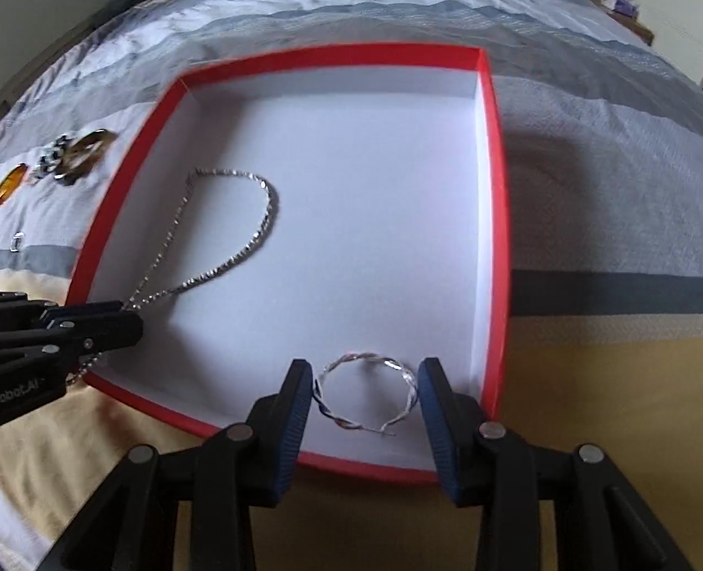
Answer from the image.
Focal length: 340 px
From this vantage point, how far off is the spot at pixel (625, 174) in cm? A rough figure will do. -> 16 centimeters.
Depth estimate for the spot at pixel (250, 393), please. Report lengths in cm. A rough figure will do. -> 13 centimeters.
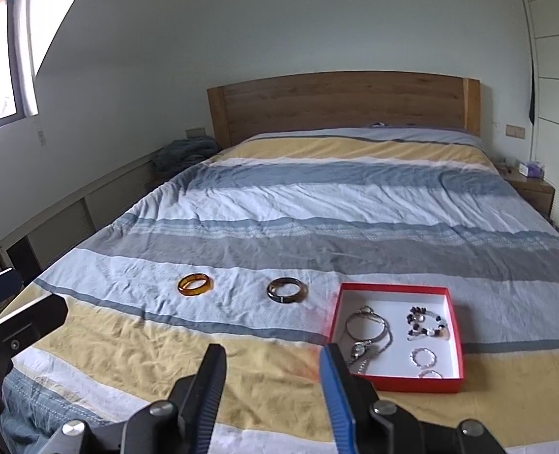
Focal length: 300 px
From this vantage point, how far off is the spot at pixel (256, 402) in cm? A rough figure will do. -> 36 centimeters.
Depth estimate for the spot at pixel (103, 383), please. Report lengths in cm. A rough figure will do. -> 40 centimeters.
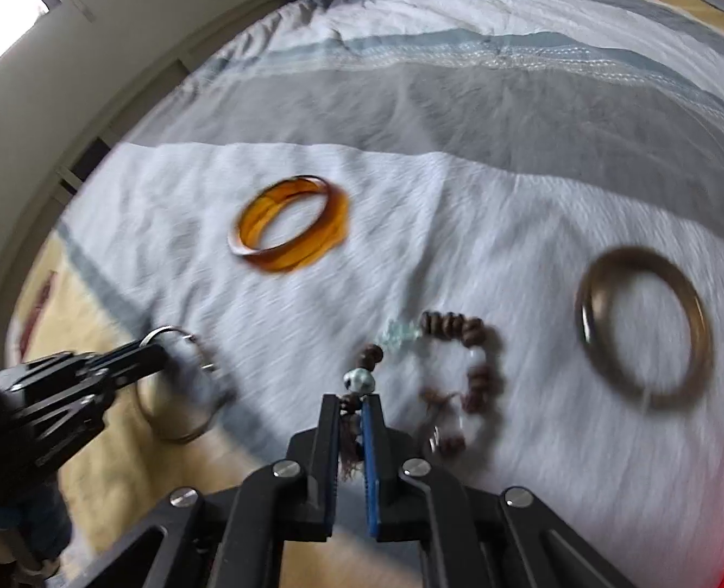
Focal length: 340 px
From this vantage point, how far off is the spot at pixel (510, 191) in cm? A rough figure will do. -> 16 centimeters.
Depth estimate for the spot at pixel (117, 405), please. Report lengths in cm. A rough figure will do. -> 18 centimeters.
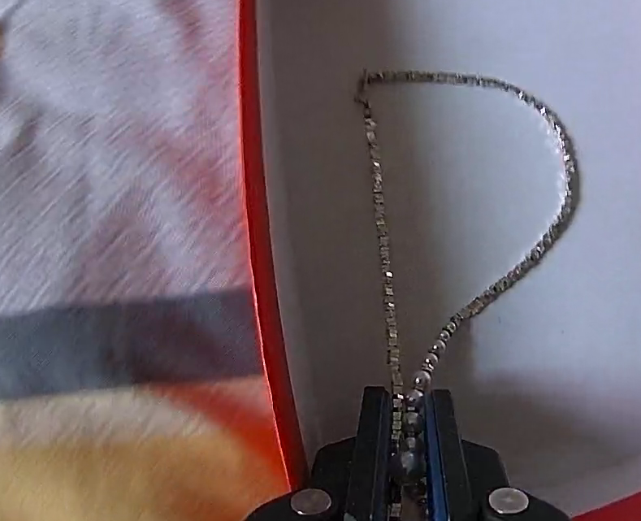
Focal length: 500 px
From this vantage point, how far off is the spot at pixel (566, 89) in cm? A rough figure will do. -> 15 centimeters.
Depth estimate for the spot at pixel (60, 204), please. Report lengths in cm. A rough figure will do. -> 14 centimeters.
